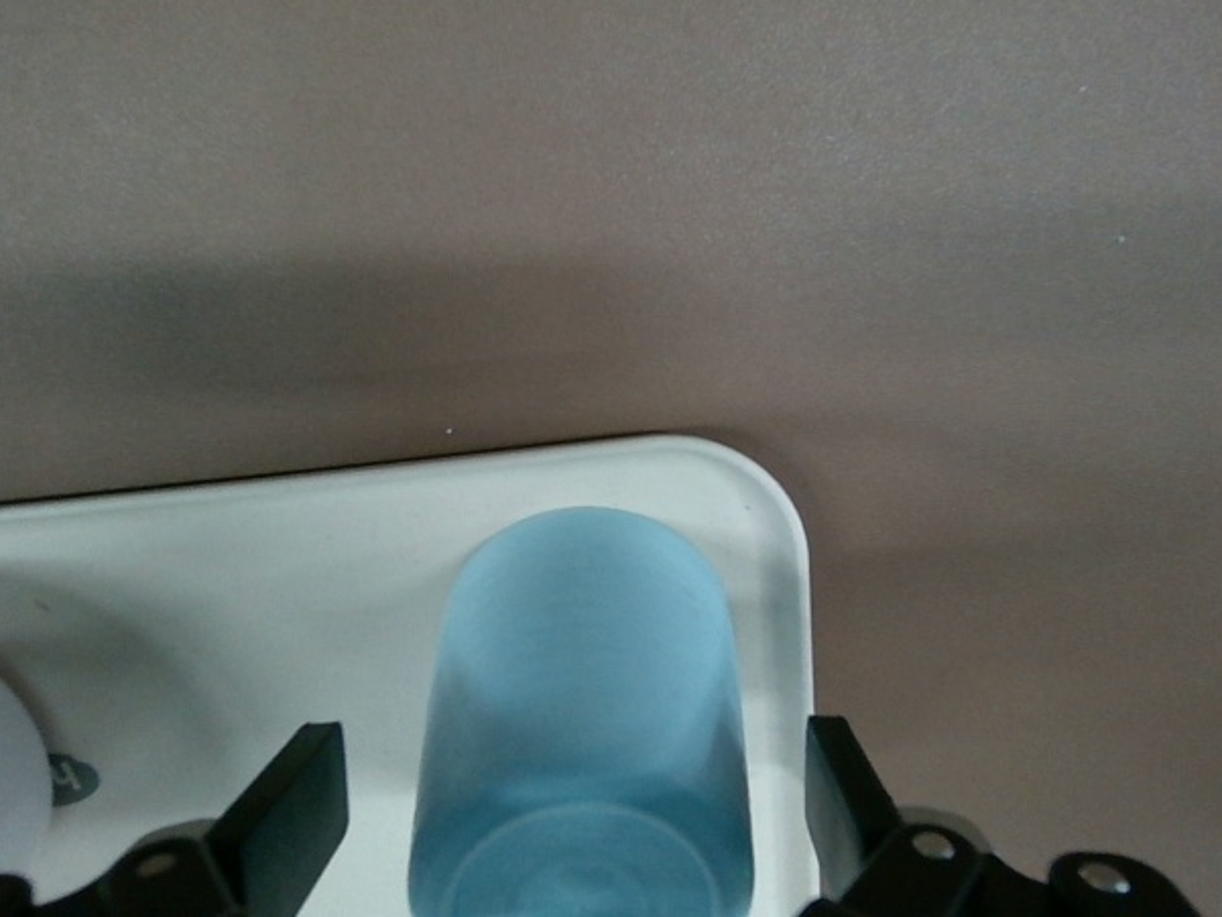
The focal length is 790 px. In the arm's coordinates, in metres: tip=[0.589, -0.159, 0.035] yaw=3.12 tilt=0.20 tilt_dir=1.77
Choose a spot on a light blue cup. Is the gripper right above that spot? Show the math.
Light blue cup: pixel (584, 789)
Spot straight below the gripper: (581, 627)
Gap right in the image: about 0.003 m
Gap up in the image: about 0.022 m (as if seen from straight overhead; perspective puts the point's pixel below the landing spot)
Image right, in the arm's axes = (cos(yaw), sin(yaw)) = (cos(3.12), sin(3.12)) = (-1.000, 0.022)
Image up, in the arm's axes = (-sin(yaw), cos(yaw)) = (-0.022, -1.000)
Move = gap right * image right + gap up * image up = 0.003 * (-1.000, 0.022) + 0.022 * (-0.022, -1.000) = (-0.003, -0.022) m
Target = tip + move = (0.589, -0.159) + (-0.003, -0.022) = (0.586, -0.181) m
Distance to move = sqrt((-0.003)^2 + (-0.022)^2) = 0.022 m
Lined up (within 0.02 m)? 0.022 >= 0.02, so no
